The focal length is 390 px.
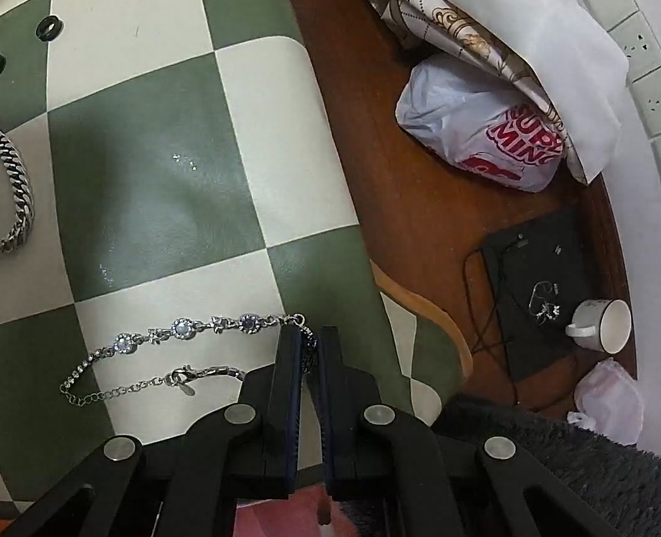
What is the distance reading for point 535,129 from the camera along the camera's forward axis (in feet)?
1.35

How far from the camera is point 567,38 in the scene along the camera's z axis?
32.6 centimetres

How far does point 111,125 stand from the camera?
123 mm

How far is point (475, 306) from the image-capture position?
0.60 meters

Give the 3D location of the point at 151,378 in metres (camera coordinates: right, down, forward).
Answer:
(-0.062, 0.040, 0.123)

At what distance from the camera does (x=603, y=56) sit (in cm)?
33.9

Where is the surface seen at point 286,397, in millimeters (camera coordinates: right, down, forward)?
(-10, 31, 88)

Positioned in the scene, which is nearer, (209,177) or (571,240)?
(209,177)

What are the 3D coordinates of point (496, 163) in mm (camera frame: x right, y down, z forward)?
(235, -143, 498)

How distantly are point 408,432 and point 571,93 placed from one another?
1.466 ft

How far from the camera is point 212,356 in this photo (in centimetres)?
12.7

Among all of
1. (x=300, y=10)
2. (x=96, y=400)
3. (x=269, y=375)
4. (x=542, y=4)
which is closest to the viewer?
(x=269, y=375)

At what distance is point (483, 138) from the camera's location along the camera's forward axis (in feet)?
1.58

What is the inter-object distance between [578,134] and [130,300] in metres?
0.50

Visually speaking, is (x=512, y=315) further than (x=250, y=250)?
Yes

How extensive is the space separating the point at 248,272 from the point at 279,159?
0.04m

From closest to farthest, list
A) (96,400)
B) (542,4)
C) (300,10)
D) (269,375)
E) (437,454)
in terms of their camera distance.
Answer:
1. (437,454)
2. (269,375)
3. (96,400)
4. (542,4)
5. (300,10)

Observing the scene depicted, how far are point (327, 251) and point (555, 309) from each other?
0.62m

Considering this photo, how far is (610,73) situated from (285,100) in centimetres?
46.4

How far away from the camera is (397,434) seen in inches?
2.95

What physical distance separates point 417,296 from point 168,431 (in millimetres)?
203

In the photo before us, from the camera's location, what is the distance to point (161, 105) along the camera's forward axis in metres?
0.13
